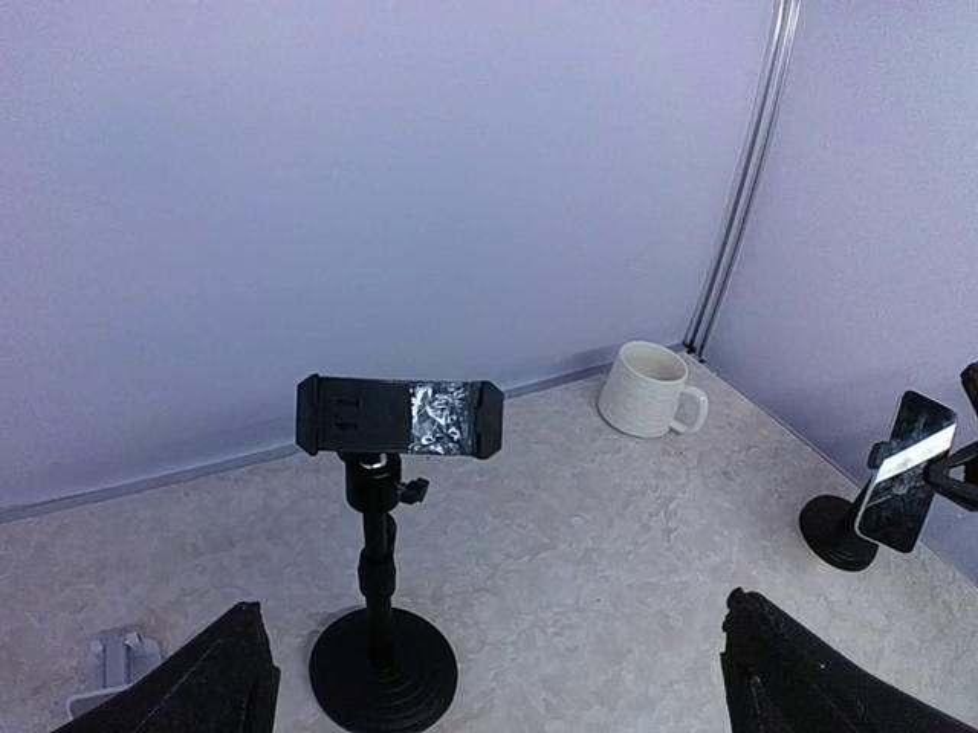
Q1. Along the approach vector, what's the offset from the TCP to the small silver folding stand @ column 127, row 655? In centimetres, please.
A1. Close to 11.5 cm.

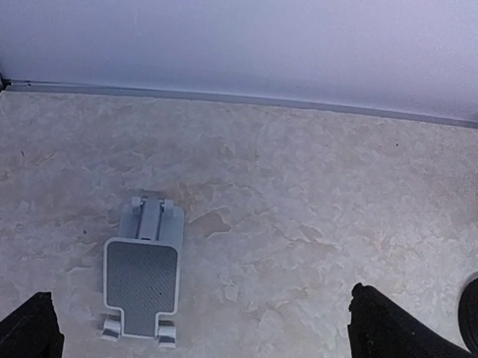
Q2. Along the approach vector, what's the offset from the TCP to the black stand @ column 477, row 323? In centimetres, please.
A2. Close to 8.6 cm.

